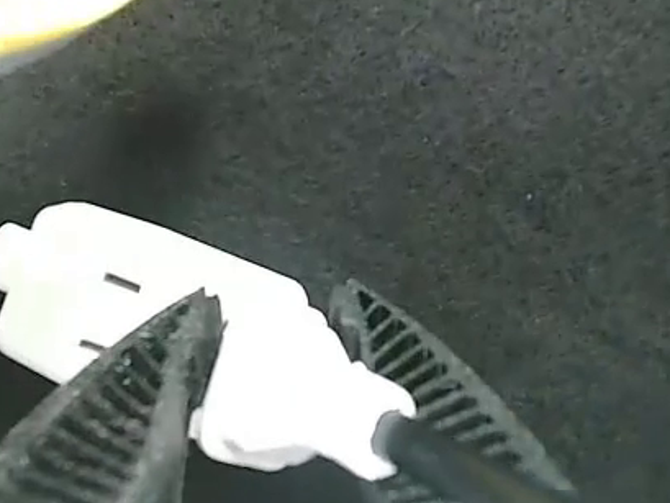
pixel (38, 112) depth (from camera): 13.9 centimeters
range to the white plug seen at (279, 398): 11.0 centimeters
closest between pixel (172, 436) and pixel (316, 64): pixel (172, 436)
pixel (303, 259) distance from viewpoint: 13.7 centimeters
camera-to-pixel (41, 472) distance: 8.8 centimeters
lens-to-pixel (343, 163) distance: 13.7 centimeters
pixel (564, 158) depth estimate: 13.6 centimeters
